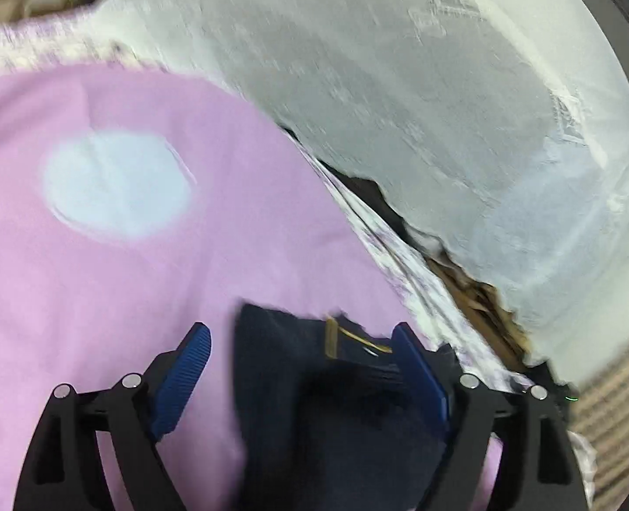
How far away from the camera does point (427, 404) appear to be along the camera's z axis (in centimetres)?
7.1

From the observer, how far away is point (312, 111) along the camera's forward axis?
548 millimetres

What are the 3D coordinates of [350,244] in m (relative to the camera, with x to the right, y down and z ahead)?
(0.058, -0.018, 0.436)

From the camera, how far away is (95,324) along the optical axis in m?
0.128

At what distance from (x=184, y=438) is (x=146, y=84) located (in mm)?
509

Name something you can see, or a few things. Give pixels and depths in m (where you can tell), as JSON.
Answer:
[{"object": "purple sheet", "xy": [86, 297], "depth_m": 0.132}, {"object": "small navy knit sweater", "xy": [326, 428]}]

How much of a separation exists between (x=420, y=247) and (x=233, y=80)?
615mm

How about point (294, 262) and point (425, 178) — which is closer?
point (294, 262)

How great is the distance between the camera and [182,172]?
10.58 inches

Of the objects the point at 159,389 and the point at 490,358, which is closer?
the point at 159,389

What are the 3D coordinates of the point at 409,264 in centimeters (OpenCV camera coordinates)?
(19.3, 1.8, 52.7)

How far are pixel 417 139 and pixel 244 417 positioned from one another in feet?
2.001

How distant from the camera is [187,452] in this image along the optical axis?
0.366ft

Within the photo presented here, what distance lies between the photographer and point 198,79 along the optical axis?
1.457 feet

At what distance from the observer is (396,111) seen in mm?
520

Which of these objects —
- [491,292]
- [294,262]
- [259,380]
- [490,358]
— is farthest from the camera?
[491,292]

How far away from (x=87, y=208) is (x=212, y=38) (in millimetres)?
539

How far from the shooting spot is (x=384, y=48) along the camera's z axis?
1.448 feet
